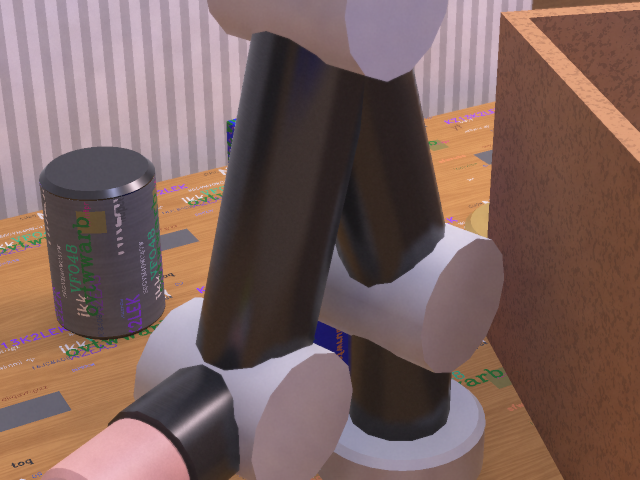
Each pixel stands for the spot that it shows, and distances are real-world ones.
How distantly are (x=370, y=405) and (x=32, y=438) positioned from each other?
0.210 metres

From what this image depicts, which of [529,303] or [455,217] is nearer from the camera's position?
[529,303]

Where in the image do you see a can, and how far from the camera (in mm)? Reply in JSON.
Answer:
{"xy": [103, 241], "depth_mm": 837}

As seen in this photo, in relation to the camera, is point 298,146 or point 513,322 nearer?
point 298,146

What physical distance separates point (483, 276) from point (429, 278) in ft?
0.149

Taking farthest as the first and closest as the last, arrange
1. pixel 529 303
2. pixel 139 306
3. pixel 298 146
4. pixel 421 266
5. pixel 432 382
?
1. pixel 139 306
2. pixel 529 303
3. pixel 432 382
4. pixel 421 266
5. pixel 298 146

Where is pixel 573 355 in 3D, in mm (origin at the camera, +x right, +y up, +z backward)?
(136, -62, -711)

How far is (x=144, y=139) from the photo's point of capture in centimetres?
110.0

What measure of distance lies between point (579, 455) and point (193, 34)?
0.522m

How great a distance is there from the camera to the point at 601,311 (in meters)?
0.663

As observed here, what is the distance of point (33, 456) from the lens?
769mm

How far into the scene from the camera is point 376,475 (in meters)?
0.710

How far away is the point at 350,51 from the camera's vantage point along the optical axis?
54.1 cm

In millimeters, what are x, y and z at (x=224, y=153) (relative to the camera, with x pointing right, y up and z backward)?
(-82, 75, -1145)

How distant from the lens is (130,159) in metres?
0.863

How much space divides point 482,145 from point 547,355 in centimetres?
41.2

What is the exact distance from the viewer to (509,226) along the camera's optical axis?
2.631ft

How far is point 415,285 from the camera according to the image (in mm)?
659
